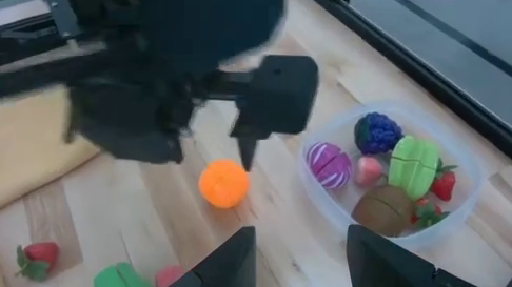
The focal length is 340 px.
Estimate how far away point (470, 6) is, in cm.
215.1
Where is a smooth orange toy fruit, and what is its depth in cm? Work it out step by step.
Pixel: (222, 181)
Opposite edges: (207, 167), (241, 200)
Size in pixels = √((241 - 207)² + (200 - 167)²) = 47 px
Physical size ≈ 5.0 cm
Distance = focal length · physical size / size in pixels = 340 · 5.0 / 47 = 36.2 cm
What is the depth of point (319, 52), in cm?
54.5
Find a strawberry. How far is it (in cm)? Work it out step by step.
Pixel: (35, 257)
Opposite edges: (37, 243), (37, 281)
Size in pixels = 281 - 243 = 38 px
Physical size ≈ 3.8 cm
Distance = focal length · physical size / size in pixels = 340 · 3.8 / 38 = 34.0 cm
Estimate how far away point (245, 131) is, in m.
0.238
